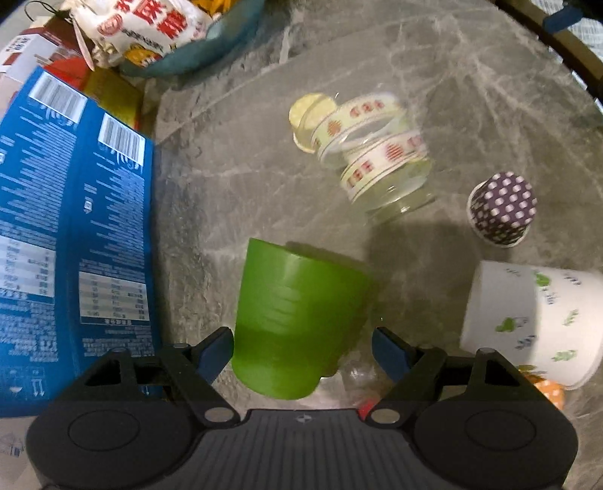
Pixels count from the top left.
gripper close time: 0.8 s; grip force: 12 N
(1) Taking depth into account, what's the distance between the purple dotted cup at pixel 501,209 and the grey marble table at pixel 470,94?
Solution: 0.124 m
(2) Check if the green plastic cup at pixel 297,320 is closer to camera than the surface at 117,112. Reply YES or NO.
Solution: YES
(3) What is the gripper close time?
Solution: 0.8 s
(4) Distance of the white paper cup at pixel 528,323 from the lens?
Solution: 0.097 m
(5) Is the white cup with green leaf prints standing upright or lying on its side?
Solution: It is lying on its side.
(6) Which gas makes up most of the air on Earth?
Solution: Nitrogen
(7) Please tell me the depth of the grey marble table at pixel 470,94 as seen from the camera.
Solution: 0.174 m
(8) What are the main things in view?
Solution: Cups, a blue box, a bowl of packets, a gripper
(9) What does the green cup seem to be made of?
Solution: It seems to be made of plastic.
